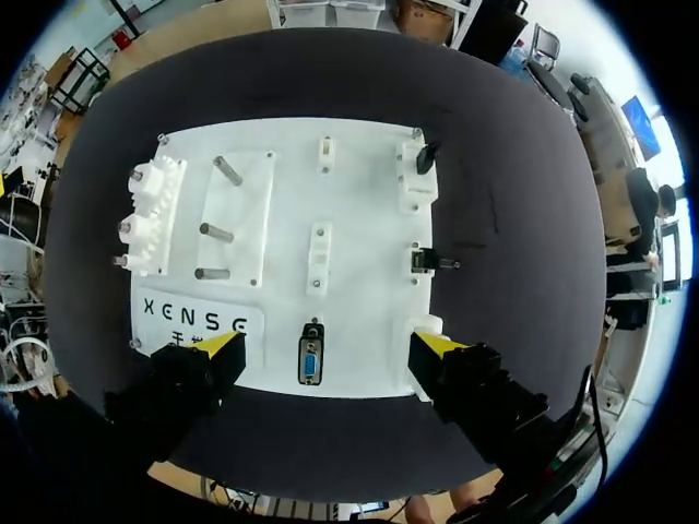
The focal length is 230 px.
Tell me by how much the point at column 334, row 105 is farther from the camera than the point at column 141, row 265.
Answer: ~0.044 metres.
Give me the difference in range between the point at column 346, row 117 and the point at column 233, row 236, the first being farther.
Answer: ~0.030 metres.
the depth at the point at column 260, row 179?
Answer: ~0.182 metres.
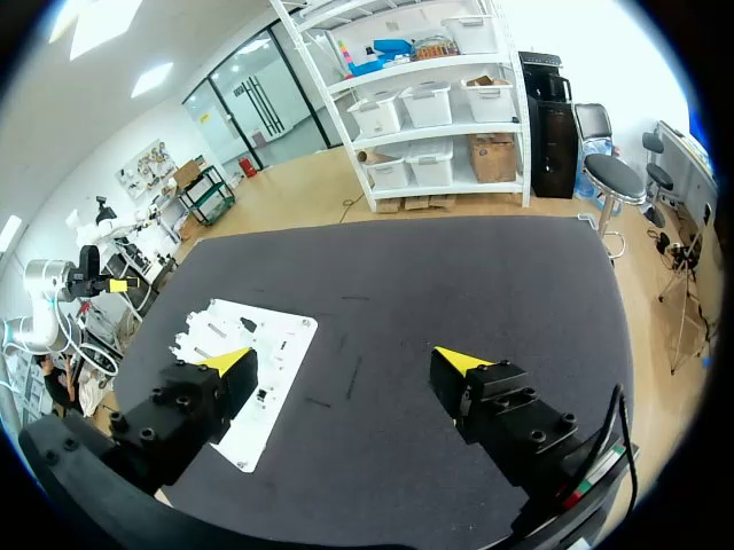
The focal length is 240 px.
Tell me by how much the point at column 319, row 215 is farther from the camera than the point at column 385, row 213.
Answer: ~0.267 metres.
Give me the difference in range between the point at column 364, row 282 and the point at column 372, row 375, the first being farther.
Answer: ~0.105 metres.
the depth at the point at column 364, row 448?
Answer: ~0.215 metres.
